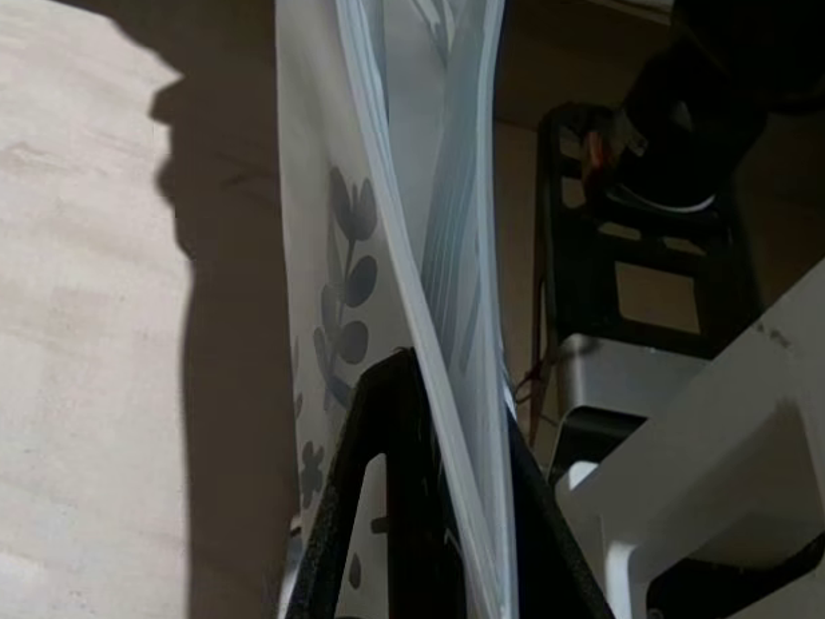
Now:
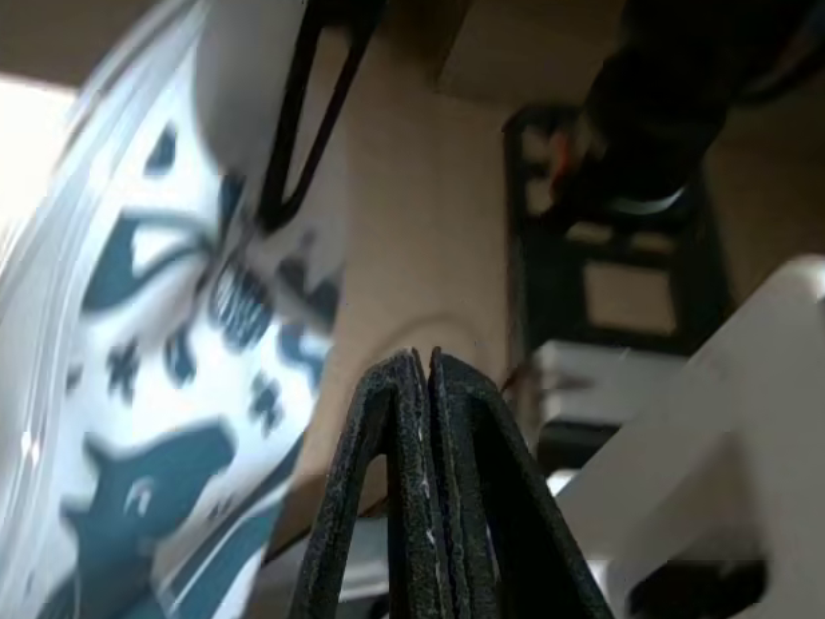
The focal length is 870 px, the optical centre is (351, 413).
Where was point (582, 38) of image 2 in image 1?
[603, 64]
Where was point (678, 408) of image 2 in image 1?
[727, 383]
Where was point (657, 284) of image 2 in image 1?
[684, 287]
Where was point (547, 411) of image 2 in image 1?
[573, 399]
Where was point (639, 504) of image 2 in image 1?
[677, 483]
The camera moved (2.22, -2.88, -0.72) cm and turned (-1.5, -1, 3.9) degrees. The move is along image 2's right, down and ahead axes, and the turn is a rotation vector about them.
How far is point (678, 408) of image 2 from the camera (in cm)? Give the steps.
Match in image 1: (727, 383)
Lens distortion: small
With the camera's turn undone = (727, 383) rotated by (1.5, 1, -3.9) degrees = (742, 334)
Disparity in y = 334 - 408 = -74 px
Pixels from centre = 334 - 413 = -79 px
Depth = (focal length * move down - pixels from centre * move ahead) / disparity = (870 * (-2.88) - (-79) * (-0.72)) / (-74) = (-2505.6 - 56.88) / (-74) = -2562.48 / (-74) = 34.6 cm
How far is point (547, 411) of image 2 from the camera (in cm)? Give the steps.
Match in image 1: (573, 399)
Lens distortion: small
With the camera's turn undone = (573, 399) rotated by (1.5, 1, -3.9) degrees = (587, 360)
Disparity in y = 360 - 411 = -51 px
Pixels from centre = 360 - 413 = -53 px
Depth = (focal length * move down - pixels from centre * move ahead) / disparity = (870 * (-2.88) - (-53) * (-0.72)) / (-51) = (-2505.6 - 38.16) / (-51) = -2543.76 / (-51) = 49.9 cm
